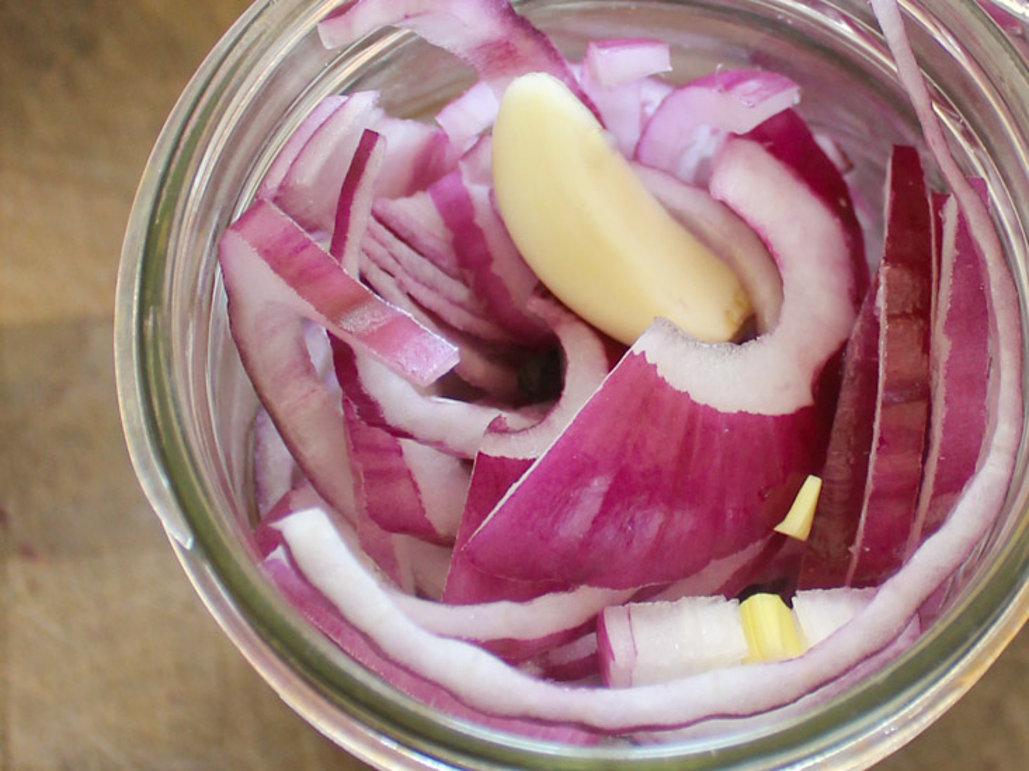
Query: What is the depth value of the red onion slice at [682, 426]?
Result: Around 26 cm.
